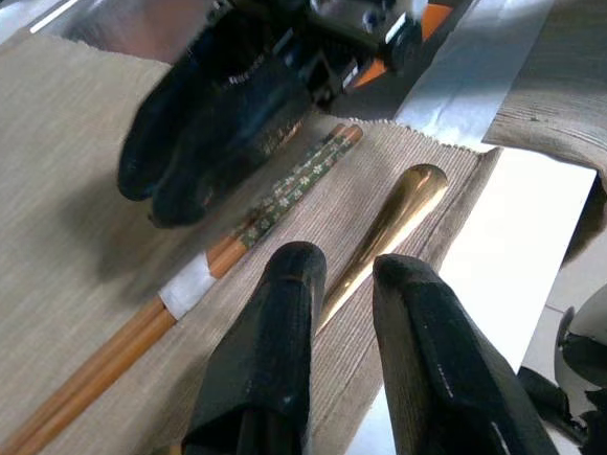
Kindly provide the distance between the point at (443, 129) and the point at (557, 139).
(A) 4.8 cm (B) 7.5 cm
A
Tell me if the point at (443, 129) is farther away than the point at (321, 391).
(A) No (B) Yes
B
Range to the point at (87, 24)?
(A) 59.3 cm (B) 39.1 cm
B
